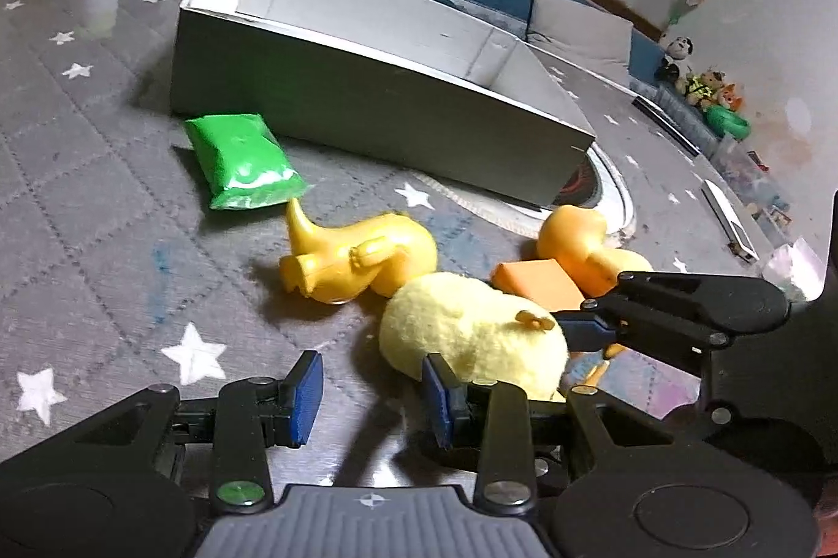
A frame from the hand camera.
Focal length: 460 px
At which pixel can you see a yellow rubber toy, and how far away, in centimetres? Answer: 365,256, 18.0 centimetres
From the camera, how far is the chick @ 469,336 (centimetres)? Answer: 16.1 centimetres
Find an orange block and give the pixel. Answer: 537,280
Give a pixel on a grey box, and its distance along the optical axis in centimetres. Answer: 371,86, 24.9 centimetres
